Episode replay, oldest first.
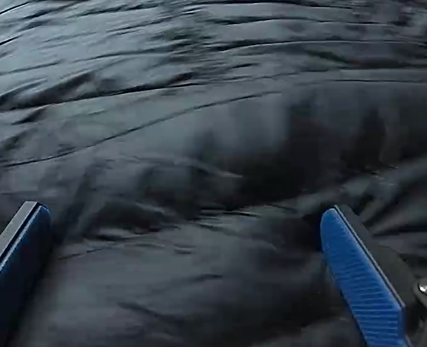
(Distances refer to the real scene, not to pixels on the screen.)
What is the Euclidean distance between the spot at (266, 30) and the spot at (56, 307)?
24.3 cm

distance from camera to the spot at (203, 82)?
20.5 cm

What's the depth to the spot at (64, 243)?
11.4 cm

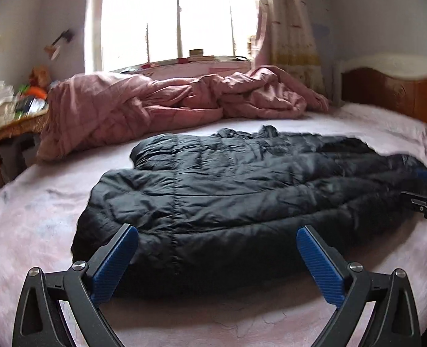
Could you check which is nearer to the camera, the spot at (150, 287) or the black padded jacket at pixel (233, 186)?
the spot at (150, 287)

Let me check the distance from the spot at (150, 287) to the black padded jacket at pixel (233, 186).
11.8 cm

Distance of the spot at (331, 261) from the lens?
6.5 cm

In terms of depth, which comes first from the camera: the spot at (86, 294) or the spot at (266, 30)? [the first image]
the spot at (86, 294)

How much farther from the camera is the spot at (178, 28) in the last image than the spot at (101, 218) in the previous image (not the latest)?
108.1 cm

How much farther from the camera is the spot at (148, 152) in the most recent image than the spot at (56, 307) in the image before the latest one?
22.1 cm

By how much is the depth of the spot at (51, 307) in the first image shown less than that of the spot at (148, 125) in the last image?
55.0 cm

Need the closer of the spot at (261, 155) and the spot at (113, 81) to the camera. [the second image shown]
the spot at (261, 155)

